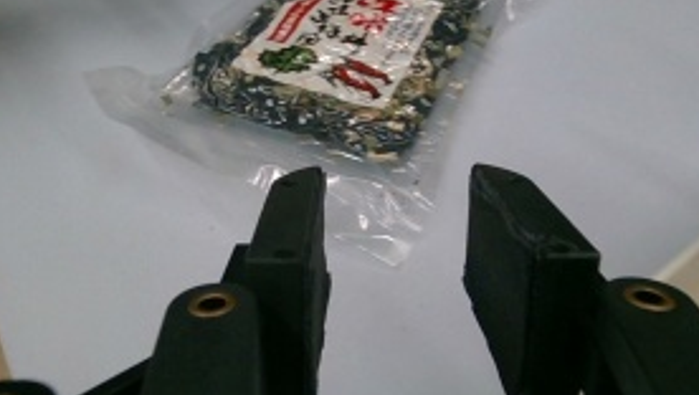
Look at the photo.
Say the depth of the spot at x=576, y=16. It's 0.380 meters away.
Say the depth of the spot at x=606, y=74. It's 0.337 meters away.
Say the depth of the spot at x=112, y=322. It's 0.243 meters away.
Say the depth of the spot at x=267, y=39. It's 0.348 meters away.
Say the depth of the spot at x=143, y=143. It's 0.315 meters away.
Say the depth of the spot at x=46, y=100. It's 0.342 meters away.
